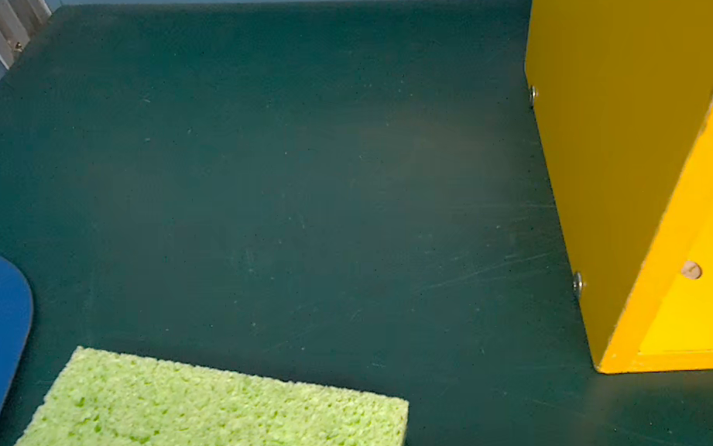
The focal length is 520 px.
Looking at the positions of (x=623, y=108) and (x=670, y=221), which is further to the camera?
(x=623, y=108)

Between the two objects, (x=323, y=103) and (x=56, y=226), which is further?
(x=323, y=103)

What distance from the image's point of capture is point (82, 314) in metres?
0.232

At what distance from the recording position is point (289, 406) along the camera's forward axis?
168 millimetres

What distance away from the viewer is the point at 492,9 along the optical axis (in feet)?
1.218

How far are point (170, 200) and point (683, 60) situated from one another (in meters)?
0.228

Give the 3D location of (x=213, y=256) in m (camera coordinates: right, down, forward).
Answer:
(-0.060, 0.016, 0.244)

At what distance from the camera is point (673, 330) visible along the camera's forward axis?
173mm

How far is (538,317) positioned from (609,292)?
40mm

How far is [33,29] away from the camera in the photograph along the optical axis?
0.428 meters

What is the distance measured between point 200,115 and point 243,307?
0.137 m

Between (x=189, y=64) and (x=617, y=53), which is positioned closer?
(x=617, y=53)

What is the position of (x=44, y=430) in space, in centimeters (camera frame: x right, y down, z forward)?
(-9.4, 6.1, 17.4)

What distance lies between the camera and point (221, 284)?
0.762ft

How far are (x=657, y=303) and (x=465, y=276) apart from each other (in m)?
0.083

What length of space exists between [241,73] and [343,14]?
0.287 ft

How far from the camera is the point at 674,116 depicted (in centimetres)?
11.8

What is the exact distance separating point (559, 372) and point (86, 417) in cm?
15.9

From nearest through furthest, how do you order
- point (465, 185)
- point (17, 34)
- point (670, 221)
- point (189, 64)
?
point (670, 221) < point (465, 185) < point (189, 64) < point (17, 34)

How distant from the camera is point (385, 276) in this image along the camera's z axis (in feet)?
0.731

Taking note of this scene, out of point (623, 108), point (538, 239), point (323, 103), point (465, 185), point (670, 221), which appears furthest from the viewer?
point (323, 103)

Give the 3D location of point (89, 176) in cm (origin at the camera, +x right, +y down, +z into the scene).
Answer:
(-12.9, -1.9, 29.4)

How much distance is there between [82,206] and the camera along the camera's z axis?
278 millimetres
